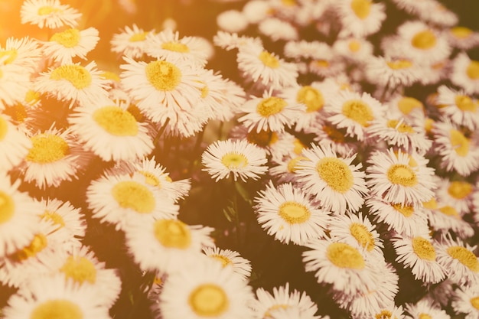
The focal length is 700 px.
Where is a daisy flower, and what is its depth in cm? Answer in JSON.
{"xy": [127, 200], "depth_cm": 20.7}
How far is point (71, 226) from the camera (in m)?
0.214
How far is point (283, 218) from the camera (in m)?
0.234
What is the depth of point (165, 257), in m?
0.197
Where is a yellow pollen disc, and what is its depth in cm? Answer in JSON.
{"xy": [115, 121], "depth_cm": 21.6}
